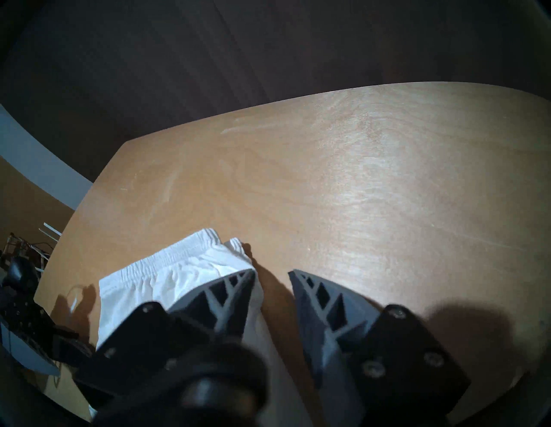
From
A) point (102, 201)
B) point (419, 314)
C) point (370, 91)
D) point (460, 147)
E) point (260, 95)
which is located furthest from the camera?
point (260, 95)

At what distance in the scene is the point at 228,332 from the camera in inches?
2.67

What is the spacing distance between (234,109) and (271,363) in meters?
1.120

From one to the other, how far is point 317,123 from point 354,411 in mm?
203

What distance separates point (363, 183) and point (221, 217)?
0.395 ft

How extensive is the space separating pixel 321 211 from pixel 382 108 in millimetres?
108

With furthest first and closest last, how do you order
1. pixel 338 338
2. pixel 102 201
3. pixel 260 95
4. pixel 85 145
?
pixel 85 145, pixel 260 95, pixel 102 201, pixel 338 338

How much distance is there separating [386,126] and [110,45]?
58.49 inches

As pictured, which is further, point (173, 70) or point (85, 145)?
point (85, 145)

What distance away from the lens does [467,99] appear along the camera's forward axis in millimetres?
130

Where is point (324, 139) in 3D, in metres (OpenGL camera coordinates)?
(0.045, 0.062, -0.178)

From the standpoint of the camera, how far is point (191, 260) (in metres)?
0.160

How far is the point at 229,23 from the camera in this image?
2.159 feet

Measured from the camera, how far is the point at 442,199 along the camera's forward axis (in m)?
0.109

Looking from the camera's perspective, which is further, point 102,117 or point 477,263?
point 102,117

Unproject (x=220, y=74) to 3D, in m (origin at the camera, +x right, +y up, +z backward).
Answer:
(-0.232, 0.613, -0.872)

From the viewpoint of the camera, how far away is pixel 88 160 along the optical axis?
158.3 cm

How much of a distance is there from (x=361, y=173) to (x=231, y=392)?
5.56 inches

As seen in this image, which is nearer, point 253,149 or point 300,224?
point 300,224

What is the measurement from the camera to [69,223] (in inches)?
18.25

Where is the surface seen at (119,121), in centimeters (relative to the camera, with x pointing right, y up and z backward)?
(-128.6, 76.5, -157.9)

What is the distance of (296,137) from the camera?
19.8cm

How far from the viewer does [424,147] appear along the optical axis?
130 mm
